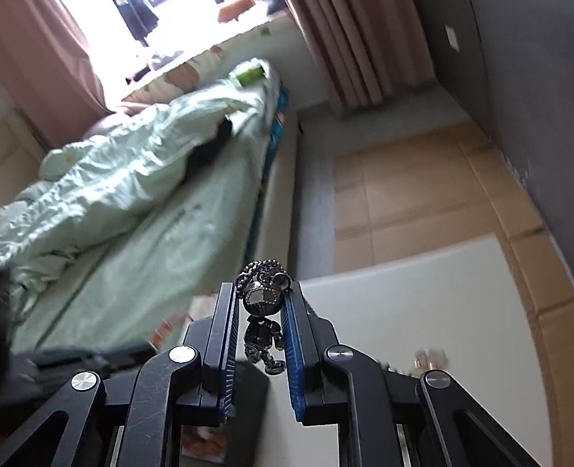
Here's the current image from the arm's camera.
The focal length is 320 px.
**Which is nearer to the camera, would you say: the point at (332, 122) or the small dark metal figure pendant at (263, 314)? Reply in plain English.**
Between the point at (332, 122) and the small dark metal figure pendant at (263, 314), the one more in the foreground is the small dark metal figure pendant at (263, 314).

**How far away from the viewer does the point at (247, 220) sit (mm)? Reply in plain English.**
Judging by eye, the point at (247, 220) is 749 millimeters from the camera.

**how far between the point at (247, 220) and the point at (25, 57)
Report lengths in mm. Reply in plain English.**
The 3D distance between the point at (247, 220) and the point at (25, 57) comes to 2043 millimeters.

**Which is farther away in this picture, the point at (202, 386) or the point at (394, 56)? Reply in plain English.**
Of the pair the point at (202, 386) and the point at (394, 56), the one farther out is the point at (394, 56).

